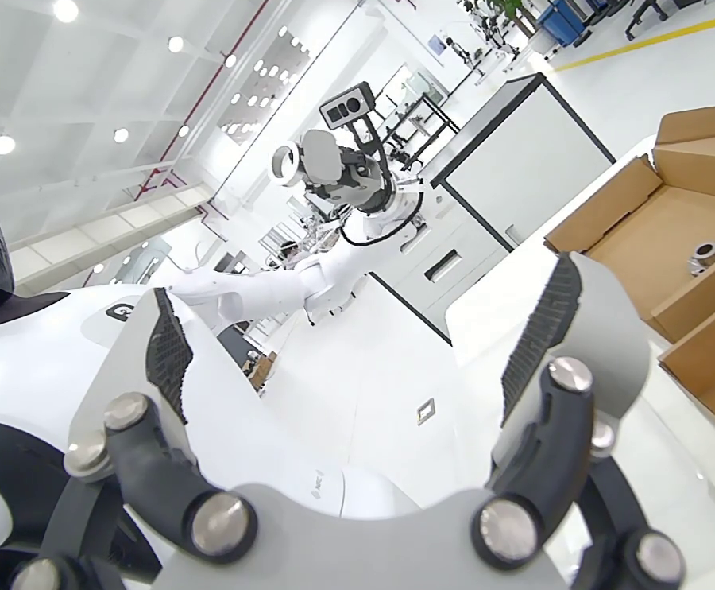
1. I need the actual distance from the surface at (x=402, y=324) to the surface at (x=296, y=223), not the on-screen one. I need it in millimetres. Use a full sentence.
The distance of the surface at (x=402, y=324) from the surface at (x=296, y=223) is about 2872 millimetres.
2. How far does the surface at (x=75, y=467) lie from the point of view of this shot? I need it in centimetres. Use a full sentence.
The range from the camera to the surface at (x=75, y=467) is 7.0 centimetres.
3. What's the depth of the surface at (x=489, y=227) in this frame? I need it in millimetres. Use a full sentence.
The depth of the surface at (x=489, y=227) is 1062 millimetres.
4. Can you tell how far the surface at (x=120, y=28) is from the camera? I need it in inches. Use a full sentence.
The distance between the lens and the surface at (x=120, y=28) is 143.2 inches.
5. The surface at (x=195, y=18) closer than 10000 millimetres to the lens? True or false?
True.
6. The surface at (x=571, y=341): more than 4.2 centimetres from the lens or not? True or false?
True.
